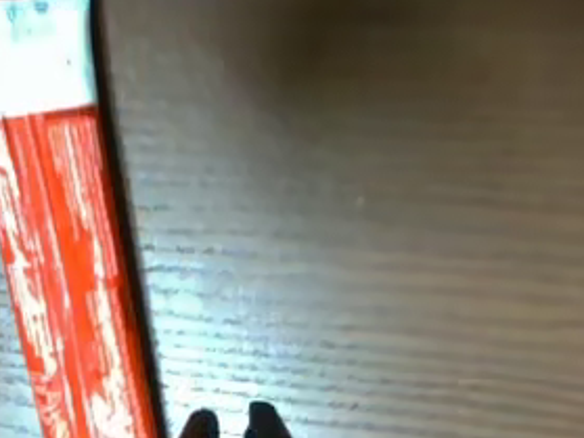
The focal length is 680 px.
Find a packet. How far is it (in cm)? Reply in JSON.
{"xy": [53, 252], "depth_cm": 15.8}
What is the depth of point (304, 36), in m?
0.15
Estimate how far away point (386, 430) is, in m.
0.17
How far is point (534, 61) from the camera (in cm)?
14.4
